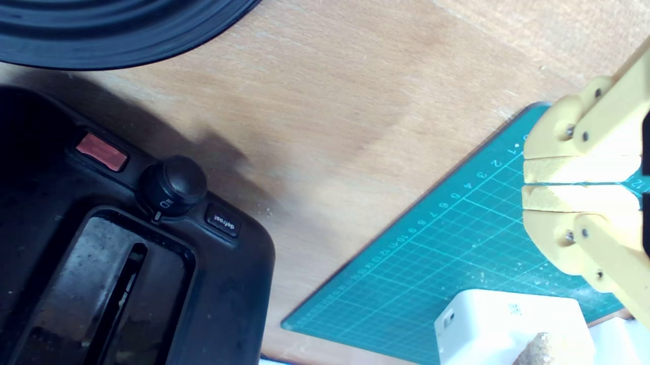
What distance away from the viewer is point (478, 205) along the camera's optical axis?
309 millimetres

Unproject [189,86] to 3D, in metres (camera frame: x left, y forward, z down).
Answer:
(0.081, 0.247, -0.067)

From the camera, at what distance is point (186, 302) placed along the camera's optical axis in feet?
0.719

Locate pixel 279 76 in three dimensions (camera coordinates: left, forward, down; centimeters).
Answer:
(2.2, 23.7, -7.1)

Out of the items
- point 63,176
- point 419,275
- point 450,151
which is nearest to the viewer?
point 63,176

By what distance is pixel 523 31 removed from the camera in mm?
208

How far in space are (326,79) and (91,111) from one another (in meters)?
0.166

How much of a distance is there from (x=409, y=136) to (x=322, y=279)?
0.719 ft

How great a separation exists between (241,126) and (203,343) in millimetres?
142

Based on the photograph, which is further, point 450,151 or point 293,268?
point 293,268

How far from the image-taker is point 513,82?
231mm

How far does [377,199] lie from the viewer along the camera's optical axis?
318 millimetres

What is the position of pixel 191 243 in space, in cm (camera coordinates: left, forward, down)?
(7.7, 23.8, 3.3)

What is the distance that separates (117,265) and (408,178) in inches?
8.12

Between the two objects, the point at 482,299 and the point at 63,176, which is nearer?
the point at 63,176

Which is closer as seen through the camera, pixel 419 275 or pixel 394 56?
pixel 394 56

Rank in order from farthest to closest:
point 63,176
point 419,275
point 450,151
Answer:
point 419,275, point 450,151, point 63,176

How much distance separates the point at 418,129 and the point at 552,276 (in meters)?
0.240

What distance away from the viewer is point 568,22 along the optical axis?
0.664 feet

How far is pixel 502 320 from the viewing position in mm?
386

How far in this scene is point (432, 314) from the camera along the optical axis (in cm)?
46.4

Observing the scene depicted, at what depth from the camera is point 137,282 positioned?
0.669ft

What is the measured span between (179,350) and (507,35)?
246 millimetres
